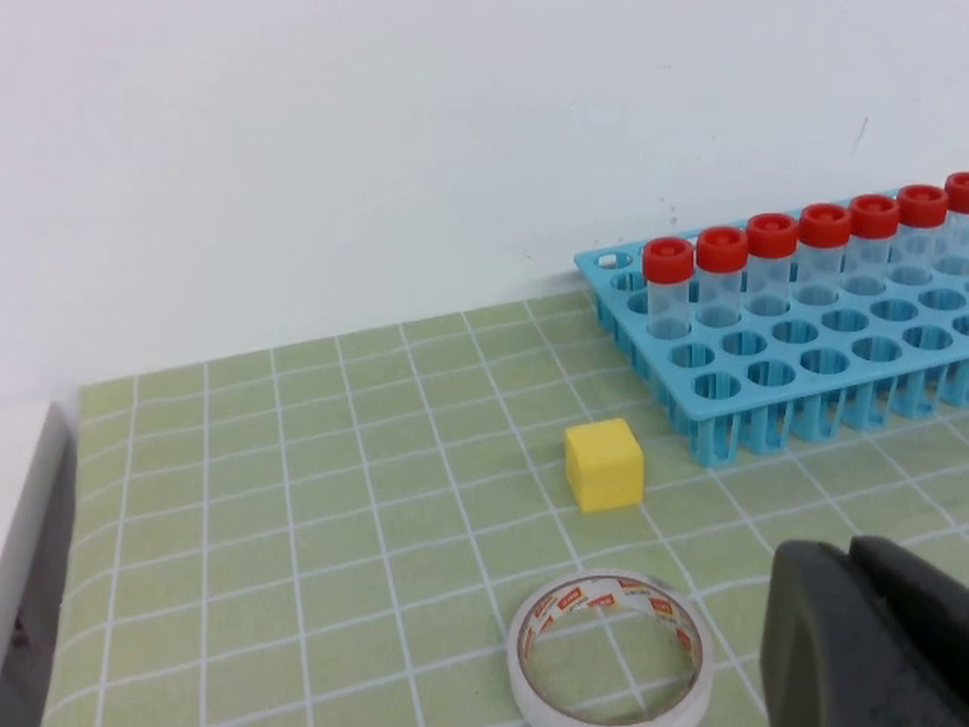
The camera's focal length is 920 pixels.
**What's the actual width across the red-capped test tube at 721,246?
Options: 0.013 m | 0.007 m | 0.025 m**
0.025 m

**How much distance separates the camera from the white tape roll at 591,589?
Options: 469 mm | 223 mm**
469 mm

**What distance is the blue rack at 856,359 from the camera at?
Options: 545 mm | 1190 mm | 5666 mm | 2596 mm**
545 mm

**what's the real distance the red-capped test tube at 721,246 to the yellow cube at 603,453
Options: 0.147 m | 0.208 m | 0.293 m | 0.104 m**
0.147 m

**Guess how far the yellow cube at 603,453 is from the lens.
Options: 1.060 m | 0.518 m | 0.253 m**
0.518 m

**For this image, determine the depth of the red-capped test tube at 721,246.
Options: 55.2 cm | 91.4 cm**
55.2 cm

